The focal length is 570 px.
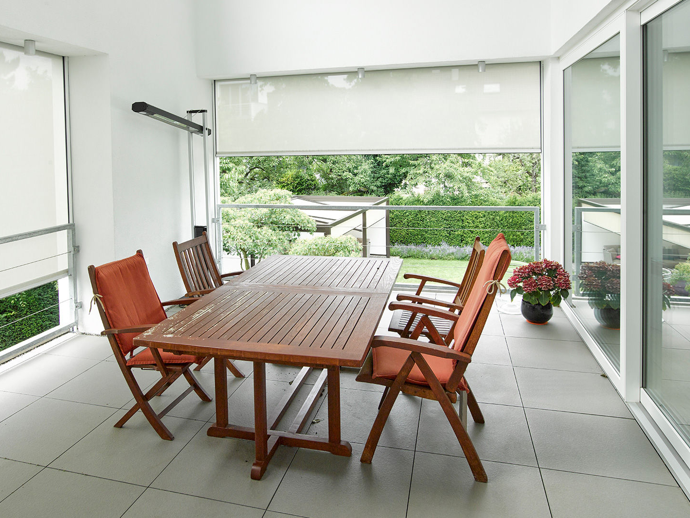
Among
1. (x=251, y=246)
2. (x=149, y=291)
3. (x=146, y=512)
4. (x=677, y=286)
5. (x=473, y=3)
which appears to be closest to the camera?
(x=146, y=512)

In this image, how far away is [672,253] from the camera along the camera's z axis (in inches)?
112

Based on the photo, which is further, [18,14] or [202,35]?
[202,35]

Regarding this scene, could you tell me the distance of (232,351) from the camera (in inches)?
92.1

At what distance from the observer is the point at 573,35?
462 cm

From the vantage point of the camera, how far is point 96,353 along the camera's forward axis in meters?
4.29

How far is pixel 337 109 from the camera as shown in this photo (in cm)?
650

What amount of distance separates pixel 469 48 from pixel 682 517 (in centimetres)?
474

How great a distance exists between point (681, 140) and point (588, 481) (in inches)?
62.5

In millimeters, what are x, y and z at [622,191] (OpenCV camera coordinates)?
(1582, -388, 3404)

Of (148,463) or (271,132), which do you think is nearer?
(148,463)

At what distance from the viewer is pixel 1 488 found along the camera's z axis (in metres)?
2.44

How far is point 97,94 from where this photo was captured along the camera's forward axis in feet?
15.2

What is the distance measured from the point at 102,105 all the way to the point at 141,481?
3289 mm

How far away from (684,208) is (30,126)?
14.2ft

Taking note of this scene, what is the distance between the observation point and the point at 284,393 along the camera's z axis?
356cm

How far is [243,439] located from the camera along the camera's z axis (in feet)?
9.53

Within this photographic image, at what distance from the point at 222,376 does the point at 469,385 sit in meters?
1.63

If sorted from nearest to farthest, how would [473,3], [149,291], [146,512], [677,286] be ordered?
[146,512] → [677,286] → [149,291] → [473,3]

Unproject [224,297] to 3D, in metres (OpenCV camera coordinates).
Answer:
(-0.71, 0.23, 3.34)

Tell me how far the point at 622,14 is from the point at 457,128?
286 cm

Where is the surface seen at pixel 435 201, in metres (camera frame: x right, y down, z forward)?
(2.12, -1.35, 13.70)

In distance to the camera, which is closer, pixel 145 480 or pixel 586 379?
pixel 145 480
